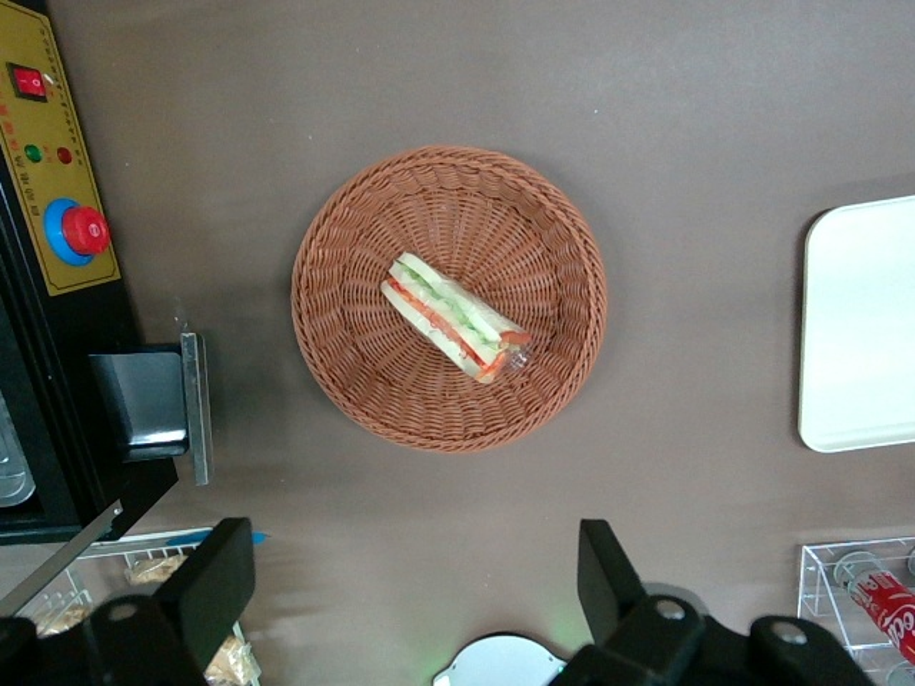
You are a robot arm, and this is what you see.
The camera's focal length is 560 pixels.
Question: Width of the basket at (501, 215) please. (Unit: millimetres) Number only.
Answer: 293

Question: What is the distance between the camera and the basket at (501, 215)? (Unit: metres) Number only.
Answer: 0.525

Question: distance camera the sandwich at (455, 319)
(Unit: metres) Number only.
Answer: 0.483

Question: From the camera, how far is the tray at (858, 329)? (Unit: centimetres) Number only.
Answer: 56.0

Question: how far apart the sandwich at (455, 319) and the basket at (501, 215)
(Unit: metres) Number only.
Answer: 0.118

